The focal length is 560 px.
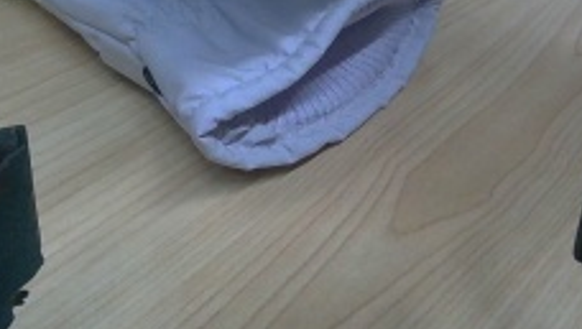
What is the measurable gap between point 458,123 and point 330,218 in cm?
6.4

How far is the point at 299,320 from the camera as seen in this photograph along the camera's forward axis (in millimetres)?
138

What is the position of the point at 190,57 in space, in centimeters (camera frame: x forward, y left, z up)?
(16.6, 3.1, 3.3)

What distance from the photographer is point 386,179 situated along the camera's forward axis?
173mm

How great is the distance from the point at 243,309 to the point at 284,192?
0.133ft

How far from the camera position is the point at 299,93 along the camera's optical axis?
18.0 cm

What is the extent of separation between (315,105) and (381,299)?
0.07 m

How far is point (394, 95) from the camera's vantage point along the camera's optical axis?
201mm

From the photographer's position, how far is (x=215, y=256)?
0.488 ft

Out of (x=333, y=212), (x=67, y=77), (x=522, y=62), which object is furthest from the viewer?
(x=522, y=62)

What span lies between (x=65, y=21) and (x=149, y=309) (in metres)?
0.12

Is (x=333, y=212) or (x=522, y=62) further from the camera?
(x=522, y=62)

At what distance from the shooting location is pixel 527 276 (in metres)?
0.15

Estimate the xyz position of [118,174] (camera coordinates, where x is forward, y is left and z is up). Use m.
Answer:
(0.166, 0.053, -0.003)

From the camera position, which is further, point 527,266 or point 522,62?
point 522,62

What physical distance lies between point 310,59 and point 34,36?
119 millimetres

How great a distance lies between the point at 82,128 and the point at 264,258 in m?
0.08

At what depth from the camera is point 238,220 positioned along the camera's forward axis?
0.16 meters

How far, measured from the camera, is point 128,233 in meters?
0.15

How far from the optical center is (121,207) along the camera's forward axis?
6.19 inches

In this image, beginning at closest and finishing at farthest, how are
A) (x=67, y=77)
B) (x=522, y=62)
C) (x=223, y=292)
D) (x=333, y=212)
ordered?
1. (x=223, y=292)
2. (x=333, y=212)
3. (x=67, y=77)
4. (x=522, y=62)

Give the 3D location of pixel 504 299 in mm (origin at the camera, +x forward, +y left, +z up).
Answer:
(147, -54, -34)
